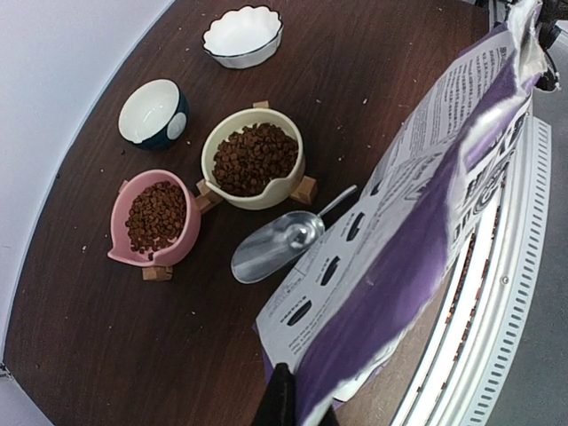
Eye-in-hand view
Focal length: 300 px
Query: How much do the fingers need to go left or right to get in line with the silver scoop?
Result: Left 0.022 m.
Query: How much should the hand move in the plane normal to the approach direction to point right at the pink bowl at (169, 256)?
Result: Left 0.151 m / down 0.090 m.
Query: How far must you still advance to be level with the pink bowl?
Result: 0.225 m.
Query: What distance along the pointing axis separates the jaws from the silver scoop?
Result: 0.234 m.
